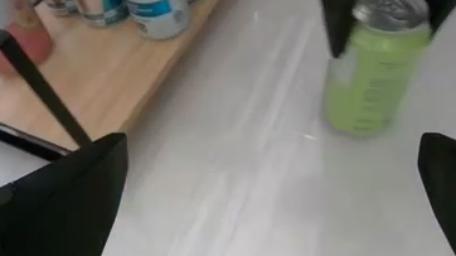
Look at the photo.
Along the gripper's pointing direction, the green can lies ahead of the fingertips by 175 millimetres.
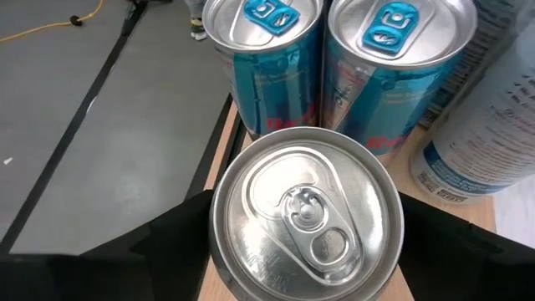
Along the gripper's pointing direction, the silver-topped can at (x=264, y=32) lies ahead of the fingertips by 20 millimetres.
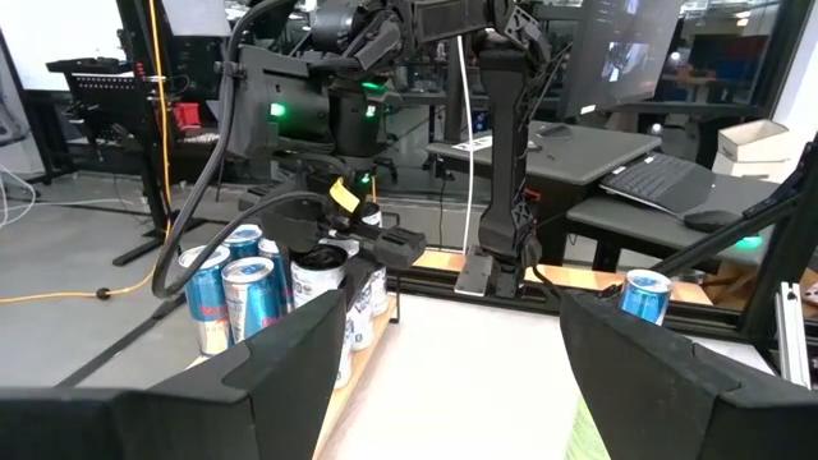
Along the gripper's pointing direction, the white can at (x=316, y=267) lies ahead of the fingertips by 265 millimetres.
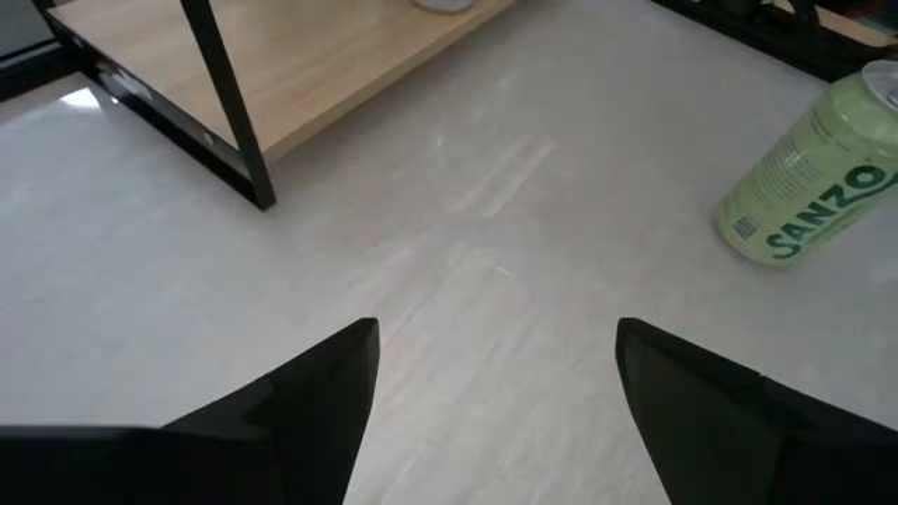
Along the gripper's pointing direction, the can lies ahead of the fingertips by 150 millimetres.
